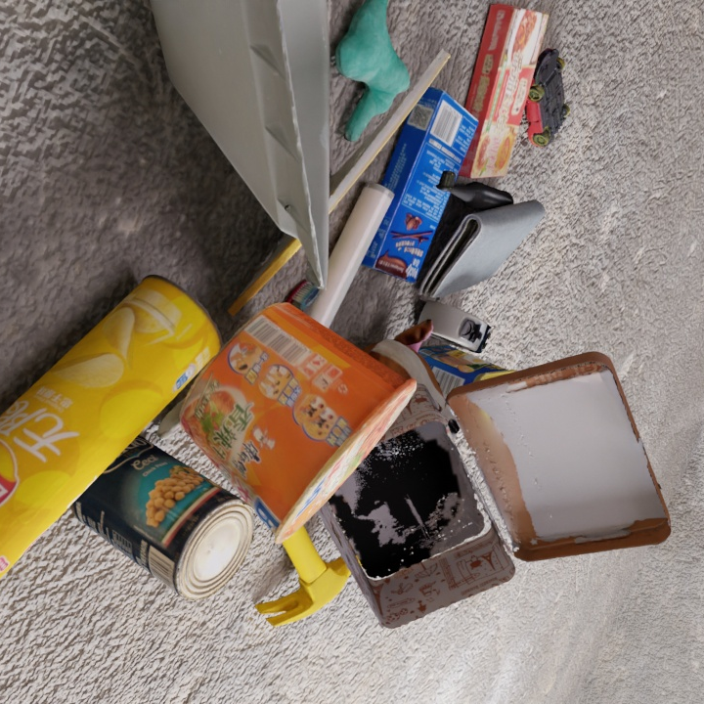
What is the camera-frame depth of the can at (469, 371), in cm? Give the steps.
Opposite edges: (444, 398), (512, 369)
Actual span across the line of sight ≈ 7.7 cm
Span in the image = √((512 − 444)² + (398 − 369)²) = 74 px
Focal length ≈ 900 px
Distance = focal length × actual span / span in the image = 900 × 7.7 / 74 = 93.6 cm
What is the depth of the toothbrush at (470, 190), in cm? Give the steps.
Opposite edges: (440, 177), (512, 204)
Actual span across the line of sight ≈ 7.2 cm
Span in the image = √((512 − 440)² + (204 − 177)²) = 77 px
Distance = focal length × actual span / span in the image = 900 × 7.2 / 77 = 84.2 cm
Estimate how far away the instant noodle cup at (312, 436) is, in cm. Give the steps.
Opposite edges: (415, 382), (275, 540)
Actual span across the line of sight ≈ 15.1 cm
Span in the image = √((415 − 275)² + (540 − 382)²) = 211 px
Distance = focal length × actual span / span in the image = 900 × 15.1 / 211 = 64.4 cm
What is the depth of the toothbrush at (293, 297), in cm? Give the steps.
Opposite edges: (159, 437), (312, 284)
Actual span across the line of sight ≈ 16.8 cm
Span in the image = √((312 − 159)² + (437 − 284)²) = 216 px
Distance = focal length × actual span / span in the image = 900 × 16.8 / 216 = 70.0 cm
